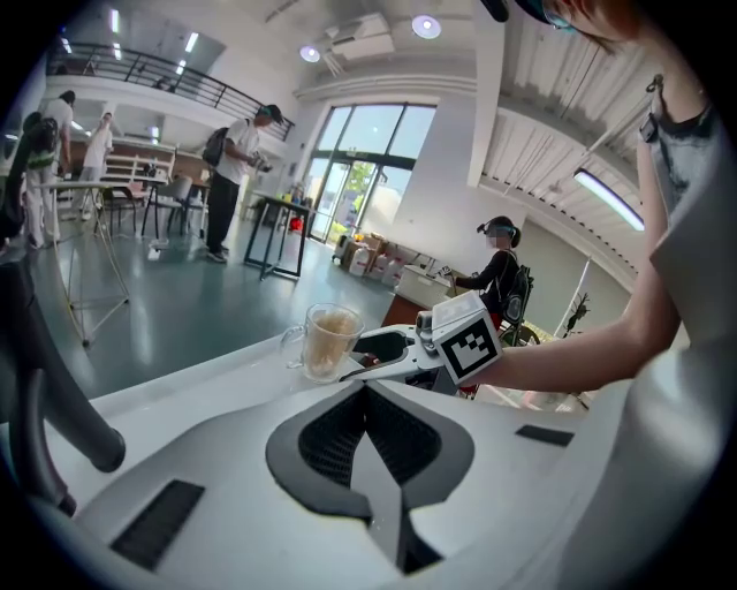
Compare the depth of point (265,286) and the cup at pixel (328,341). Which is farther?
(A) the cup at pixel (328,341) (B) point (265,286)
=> B
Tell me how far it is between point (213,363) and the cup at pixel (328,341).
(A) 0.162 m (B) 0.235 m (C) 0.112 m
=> A
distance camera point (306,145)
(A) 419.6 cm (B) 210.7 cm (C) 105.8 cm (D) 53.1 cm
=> A
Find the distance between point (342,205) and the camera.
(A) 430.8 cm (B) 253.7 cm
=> A
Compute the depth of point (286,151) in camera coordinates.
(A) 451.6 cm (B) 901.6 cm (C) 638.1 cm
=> A
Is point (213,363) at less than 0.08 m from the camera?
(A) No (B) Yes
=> A
